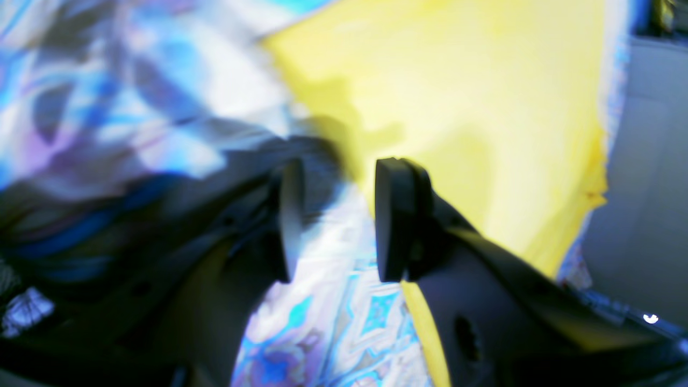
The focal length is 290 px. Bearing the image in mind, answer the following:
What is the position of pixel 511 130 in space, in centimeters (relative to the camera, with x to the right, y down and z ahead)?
(13.0, -5.3, 23.4)

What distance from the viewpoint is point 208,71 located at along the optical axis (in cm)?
9.2

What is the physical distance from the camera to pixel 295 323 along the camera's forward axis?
143mm

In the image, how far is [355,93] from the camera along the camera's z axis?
132 mm

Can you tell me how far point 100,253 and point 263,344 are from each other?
0.08m

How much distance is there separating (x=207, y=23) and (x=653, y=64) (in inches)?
33.63

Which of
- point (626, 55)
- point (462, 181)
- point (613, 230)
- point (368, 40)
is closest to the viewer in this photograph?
point (368, 40)

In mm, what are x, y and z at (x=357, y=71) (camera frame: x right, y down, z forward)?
(4, -56, 130)

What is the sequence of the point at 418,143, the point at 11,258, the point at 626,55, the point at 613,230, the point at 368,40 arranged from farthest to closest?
the point at 613,230 → the point at 626,55 → the point at 418,143 → the point at 368,40 → the point at 11,258

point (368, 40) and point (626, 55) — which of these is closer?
point (368, 40)

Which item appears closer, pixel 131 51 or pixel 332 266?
pixel 131 51

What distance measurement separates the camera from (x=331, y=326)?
0.534 feet

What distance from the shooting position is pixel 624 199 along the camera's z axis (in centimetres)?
74.9

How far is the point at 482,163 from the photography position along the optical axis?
0.705 ft

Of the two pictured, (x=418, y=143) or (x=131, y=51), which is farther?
(x=418, y=143)

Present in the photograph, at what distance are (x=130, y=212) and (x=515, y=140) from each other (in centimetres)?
26.3

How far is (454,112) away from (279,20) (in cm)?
11.5

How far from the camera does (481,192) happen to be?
228mm

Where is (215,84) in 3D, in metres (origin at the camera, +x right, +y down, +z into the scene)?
(-0.043, -0.036, 0.095)

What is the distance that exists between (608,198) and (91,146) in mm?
1036

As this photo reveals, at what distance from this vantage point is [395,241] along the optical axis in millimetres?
92

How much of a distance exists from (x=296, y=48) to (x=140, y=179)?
70 millimetres

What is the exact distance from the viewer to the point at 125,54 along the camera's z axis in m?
0.08
